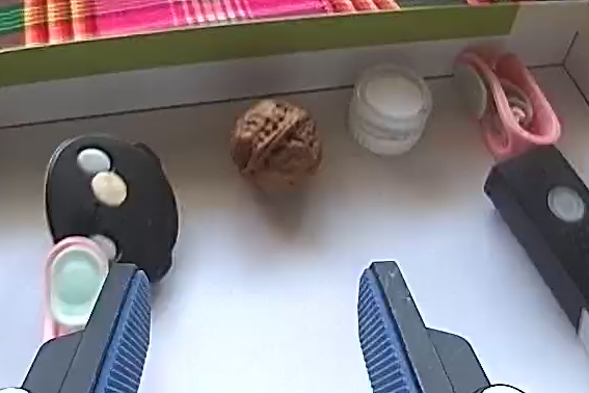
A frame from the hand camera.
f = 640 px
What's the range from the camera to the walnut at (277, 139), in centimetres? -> 18.7 centimetres, roughly.
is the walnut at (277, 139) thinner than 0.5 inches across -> nope
